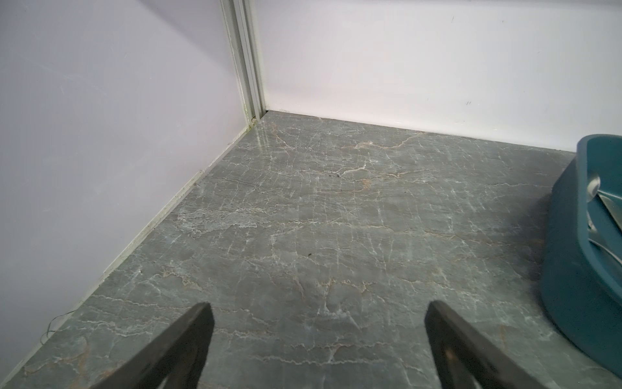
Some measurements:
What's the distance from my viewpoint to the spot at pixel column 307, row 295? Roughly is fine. 20 cm
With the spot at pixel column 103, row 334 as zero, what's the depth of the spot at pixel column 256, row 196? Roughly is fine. 11 cm
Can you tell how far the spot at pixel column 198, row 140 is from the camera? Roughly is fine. 33 cm
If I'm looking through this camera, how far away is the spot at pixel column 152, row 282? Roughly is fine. 21 cm
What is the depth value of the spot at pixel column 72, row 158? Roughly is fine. 20 cm
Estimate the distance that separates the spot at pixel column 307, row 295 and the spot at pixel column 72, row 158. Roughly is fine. 24 cm
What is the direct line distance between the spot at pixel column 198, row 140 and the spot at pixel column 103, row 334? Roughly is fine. 23 cm
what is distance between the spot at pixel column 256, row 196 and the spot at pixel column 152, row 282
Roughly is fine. 13 cm
